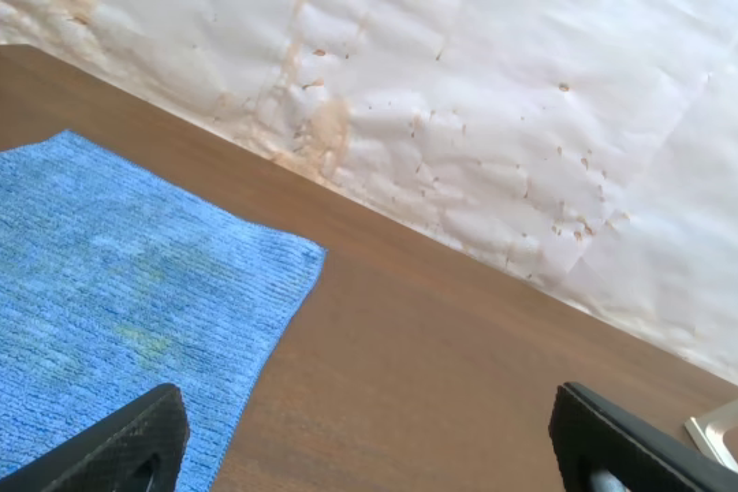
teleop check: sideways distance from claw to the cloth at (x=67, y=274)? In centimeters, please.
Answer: Should be 22 cm left.
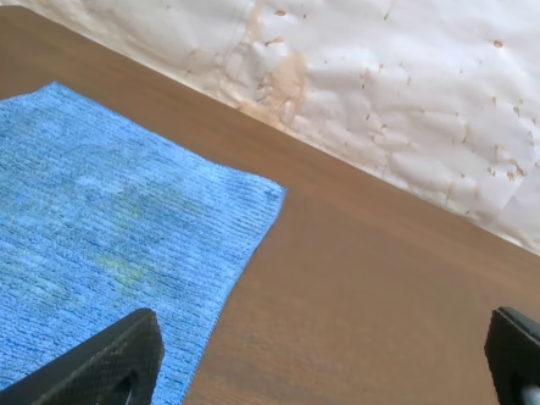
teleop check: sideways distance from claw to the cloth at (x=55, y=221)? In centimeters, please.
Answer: Should be 21 cm left.
